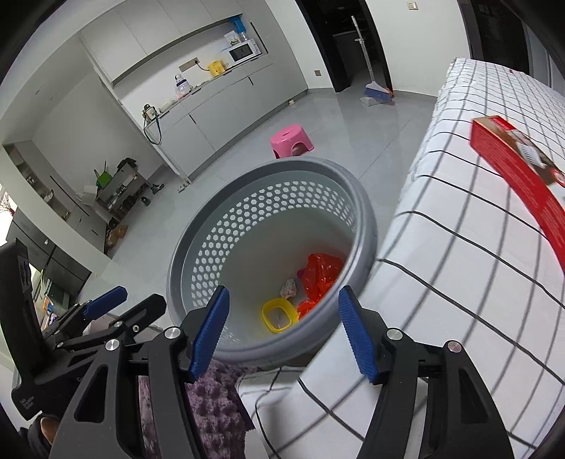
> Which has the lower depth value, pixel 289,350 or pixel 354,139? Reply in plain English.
Pixel 289,350, it seems.
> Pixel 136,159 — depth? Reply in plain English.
The camera is 2.69 m from pixel 136,159.
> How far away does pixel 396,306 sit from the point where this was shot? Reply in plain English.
Looks like 0.11 m.
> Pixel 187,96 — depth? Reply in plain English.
It's roughly 1.67 m from the lens.
